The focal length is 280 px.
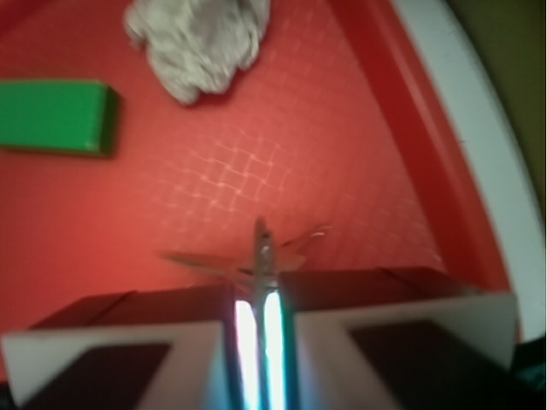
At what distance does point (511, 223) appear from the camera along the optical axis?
0.415 ft

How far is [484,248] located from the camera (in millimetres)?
105

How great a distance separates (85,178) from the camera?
120 mm

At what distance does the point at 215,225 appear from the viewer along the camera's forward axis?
119 mm

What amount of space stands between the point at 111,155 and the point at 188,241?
49mm

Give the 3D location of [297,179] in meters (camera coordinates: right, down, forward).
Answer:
(0.016, -0.012, 0.120)

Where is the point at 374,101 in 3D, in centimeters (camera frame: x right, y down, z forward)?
(5.0, -4.7, 12.1)

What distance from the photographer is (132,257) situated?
11.9cm

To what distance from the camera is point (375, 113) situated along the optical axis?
12.1 centimetres

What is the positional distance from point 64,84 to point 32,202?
0.055 m

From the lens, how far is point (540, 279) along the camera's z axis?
12.6 cm

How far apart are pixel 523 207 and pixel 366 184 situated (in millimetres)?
85

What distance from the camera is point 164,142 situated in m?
0.120

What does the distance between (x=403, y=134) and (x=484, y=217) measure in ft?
0.150

